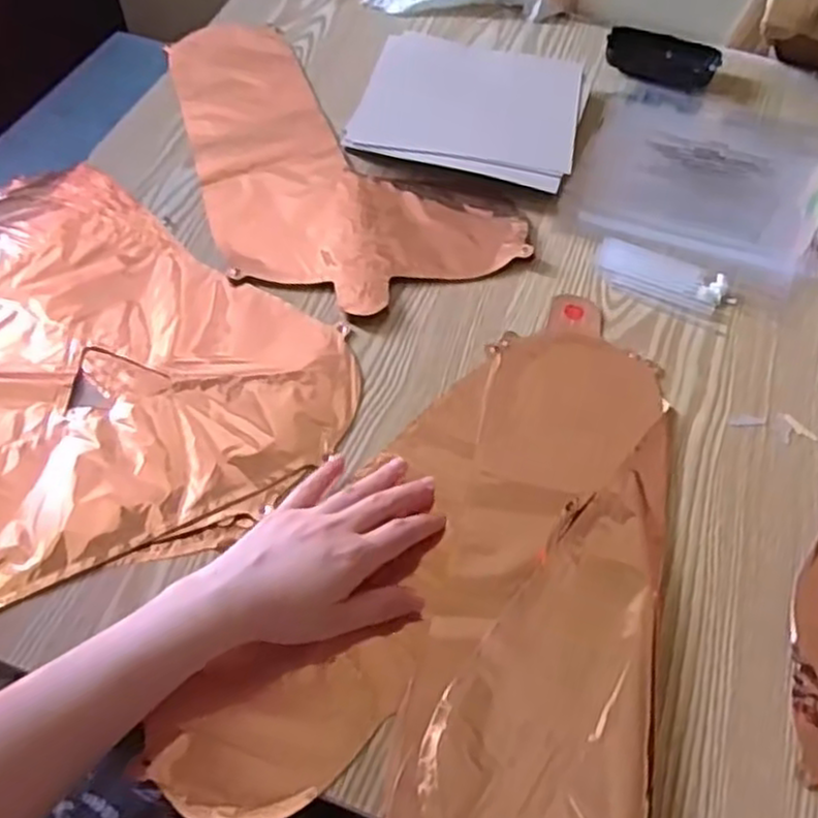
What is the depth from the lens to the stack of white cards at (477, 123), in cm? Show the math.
Edge pixels: (364, 89), (576, 136)
Real size across the line of sight ≈ 20.2 cm
Size in the image = √((576 − 364)² + (136 − 89)²) = 217 px
Focal length ≈ 770 px
Depth = focal length × real size / size in the image = 770 × 20.2 / 217 = 71.7 cm
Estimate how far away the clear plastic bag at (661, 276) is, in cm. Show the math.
Edge pixels: (596, 254), (727, 297)
Real size across the line of sight ≈ 11.0 cm
Size in the image = √((727 − 596)² + (297 − 254)²) = 138 px
Depth = focal length × real size / size in the image = 770 × 11.0 / 138 = 61.4 cm
